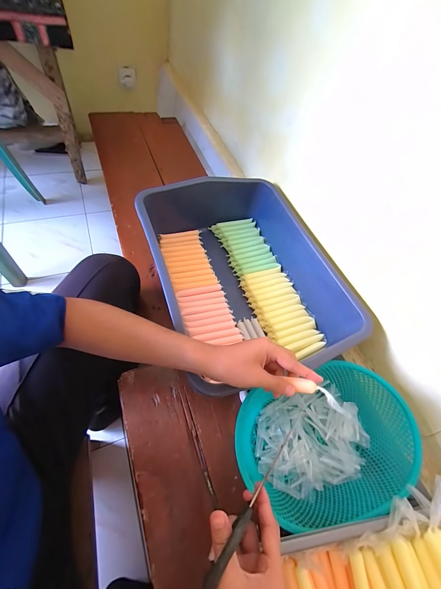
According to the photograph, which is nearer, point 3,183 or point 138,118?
point 138,118

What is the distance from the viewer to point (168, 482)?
440mm

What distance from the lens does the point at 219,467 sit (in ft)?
1.50

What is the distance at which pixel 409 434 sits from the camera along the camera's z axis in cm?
44.4

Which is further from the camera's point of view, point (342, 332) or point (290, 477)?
point (342, 332)

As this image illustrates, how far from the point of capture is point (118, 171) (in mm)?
845

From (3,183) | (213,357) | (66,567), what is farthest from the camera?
(3,183)

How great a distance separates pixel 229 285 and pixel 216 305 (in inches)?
3.29

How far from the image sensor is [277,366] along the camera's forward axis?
1.230ft

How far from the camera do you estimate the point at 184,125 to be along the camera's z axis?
110.6 centimetres

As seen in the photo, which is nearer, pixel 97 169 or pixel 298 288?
pixel 298 288

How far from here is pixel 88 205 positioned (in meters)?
1.16

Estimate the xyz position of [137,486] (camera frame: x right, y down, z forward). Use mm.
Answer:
(-139, 321, 434)

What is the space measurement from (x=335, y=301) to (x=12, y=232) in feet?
4.03

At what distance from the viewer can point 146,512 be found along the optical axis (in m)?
0.42

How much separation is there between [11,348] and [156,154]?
1.02m

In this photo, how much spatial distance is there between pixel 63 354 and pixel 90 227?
833 millimetres

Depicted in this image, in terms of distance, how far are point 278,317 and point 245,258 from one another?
187mm

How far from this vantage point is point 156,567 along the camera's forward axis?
388mm

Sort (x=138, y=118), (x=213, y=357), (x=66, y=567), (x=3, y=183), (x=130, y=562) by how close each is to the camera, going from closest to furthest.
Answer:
(x=213, y=357), (x=66, y=567), (x=130, y=562), (x=138, y=118), (x=3, y=183)

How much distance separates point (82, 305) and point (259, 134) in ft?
2.61

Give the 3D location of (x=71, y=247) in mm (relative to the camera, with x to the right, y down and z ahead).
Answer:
(-597, -188, 1037)

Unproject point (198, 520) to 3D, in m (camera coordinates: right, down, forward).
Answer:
(-0.036, 0.363, 0.417)
